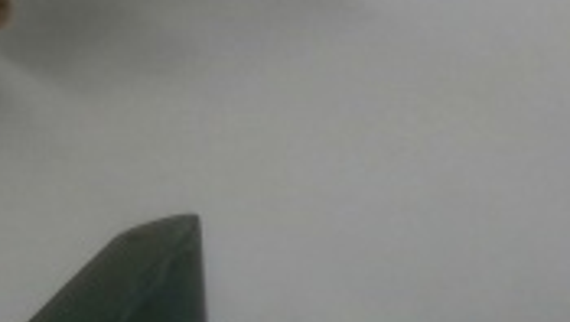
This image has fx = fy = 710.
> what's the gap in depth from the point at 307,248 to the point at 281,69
6.8 centimeters
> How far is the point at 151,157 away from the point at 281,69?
6.1 centimeters
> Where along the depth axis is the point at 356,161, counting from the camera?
21.9 centimeters
